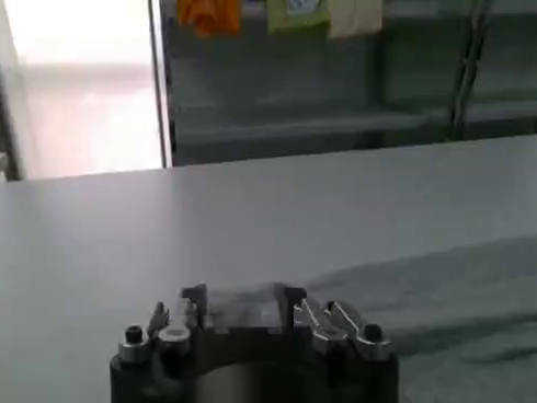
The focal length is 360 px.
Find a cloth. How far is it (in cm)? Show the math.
Location: (201, 16)
Edge pixels: (178, 18), (240, 18)
Apparent span = 240 − 178 = 62 px
Physical span ≈ 17.8 cm
Depth = focal length × physical span ÷ apparent span = 360 × 17.8 ÷ 62 = 103.4 cm
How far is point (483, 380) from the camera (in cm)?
21.3
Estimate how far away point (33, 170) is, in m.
1.665
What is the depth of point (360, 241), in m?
0.366
